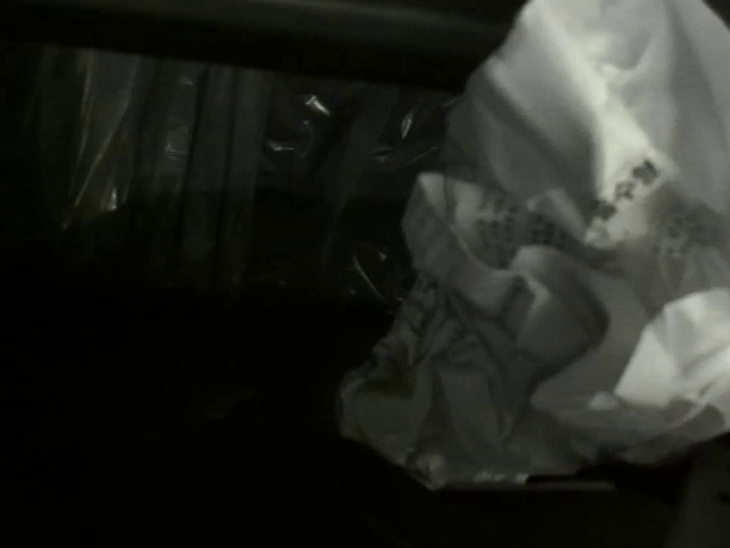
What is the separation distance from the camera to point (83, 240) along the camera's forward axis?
0.35 meters

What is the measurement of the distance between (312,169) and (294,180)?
17 mm

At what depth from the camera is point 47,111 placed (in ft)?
0.91

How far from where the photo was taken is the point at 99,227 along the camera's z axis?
14.01 inches

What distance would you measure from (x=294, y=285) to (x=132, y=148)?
16.0 cm

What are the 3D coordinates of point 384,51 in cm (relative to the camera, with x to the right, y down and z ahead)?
(0.3, -3.4, 8.8)

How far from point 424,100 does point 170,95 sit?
0.20 m

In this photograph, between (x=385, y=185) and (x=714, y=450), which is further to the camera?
(x=385, y=185)

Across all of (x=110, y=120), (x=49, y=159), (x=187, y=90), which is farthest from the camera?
(x=187, y=90)

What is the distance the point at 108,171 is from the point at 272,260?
0.486ft

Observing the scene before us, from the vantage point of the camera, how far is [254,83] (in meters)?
0.46

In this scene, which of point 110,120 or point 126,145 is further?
point 126,145

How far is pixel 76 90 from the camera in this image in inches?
11.81

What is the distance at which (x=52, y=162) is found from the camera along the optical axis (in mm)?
290

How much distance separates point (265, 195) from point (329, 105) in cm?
9.4

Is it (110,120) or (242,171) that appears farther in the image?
(242,171)

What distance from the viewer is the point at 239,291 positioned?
451mm

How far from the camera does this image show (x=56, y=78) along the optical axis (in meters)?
0.28

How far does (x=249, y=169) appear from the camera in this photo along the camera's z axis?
0.45m

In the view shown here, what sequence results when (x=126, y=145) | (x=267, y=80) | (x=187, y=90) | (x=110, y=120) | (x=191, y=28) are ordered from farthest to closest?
1. (x=267, y=80)
2. (x=187, y=90)
3. (x=126, y=145)
4. (x=110, y=120)
5. (x=191, y=28)

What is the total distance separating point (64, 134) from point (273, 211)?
181mm

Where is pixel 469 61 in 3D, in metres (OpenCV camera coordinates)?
(0.016, -0.034, 0.090)

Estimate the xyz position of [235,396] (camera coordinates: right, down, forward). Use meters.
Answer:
(-0.093, 0.088, 0.408)
